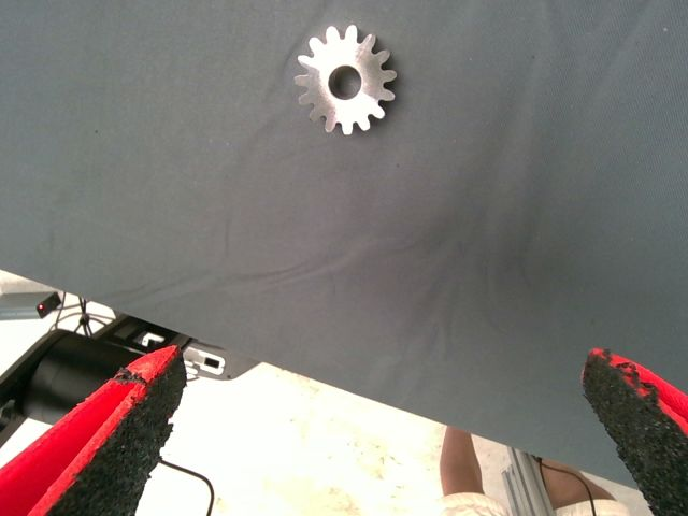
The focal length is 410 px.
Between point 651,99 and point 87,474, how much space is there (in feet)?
0.902

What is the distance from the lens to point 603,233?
251 mm

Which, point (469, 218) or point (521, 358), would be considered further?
point (521, 358)

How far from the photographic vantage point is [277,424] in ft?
5.467

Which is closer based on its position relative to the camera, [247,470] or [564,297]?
[564,297]

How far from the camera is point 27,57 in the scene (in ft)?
0.774

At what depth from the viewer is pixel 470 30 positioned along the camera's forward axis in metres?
0.208

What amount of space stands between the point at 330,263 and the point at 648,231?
19.8 centimetres

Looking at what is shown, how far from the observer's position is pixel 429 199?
0.827 ft

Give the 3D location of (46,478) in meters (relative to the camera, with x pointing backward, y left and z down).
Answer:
(-0.061, 0.046, 0.034)

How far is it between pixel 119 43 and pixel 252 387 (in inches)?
60.26

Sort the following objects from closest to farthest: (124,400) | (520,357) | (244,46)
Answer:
(124,400) < (244,46) < (520,357)

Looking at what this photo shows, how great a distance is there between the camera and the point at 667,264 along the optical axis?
0.256m

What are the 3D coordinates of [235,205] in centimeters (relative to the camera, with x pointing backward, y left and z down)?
(-26.6, 7.4, -3.0)

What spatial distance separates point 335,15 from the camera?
21.0 cm

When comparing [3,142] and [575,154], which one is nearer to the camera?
[575,154]

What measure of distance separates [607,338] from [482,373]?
90 mm

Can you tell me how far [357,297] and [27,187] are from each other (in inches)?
9.24

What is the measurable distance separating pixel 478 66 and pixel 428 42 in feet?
0.096

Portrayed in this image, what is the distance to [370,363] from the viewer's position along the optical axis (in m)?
0.317

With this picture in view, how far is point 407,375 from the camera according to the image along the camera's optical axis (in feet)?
1.044

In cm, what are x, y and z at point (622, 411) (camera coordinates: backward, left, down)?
(-8.3, -5.5, 3.2)

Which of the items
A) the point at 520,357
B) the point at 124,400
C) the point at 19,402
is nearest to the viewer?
the point at 124,400
